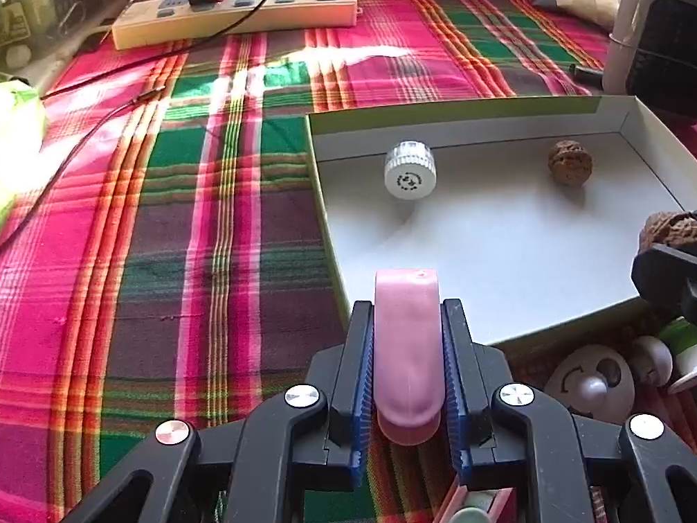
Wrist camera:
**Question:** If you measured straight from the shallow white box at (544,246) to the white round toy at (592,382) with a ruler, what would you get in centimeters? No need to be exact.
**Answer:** 9 cm

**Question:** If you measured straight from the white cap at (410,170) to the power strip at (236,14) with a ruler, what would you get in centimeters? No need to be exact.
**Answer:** 27 cm

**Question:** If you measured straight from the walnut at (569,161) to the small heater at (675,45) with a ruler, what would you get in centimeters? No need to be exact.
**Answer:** 16 cm

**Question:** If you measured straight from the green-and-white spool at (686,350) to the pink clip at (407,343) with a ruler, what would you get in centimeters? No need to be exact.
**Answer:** 14 cm

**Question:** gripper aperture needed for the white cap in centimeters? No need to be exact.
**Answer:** 3 cm

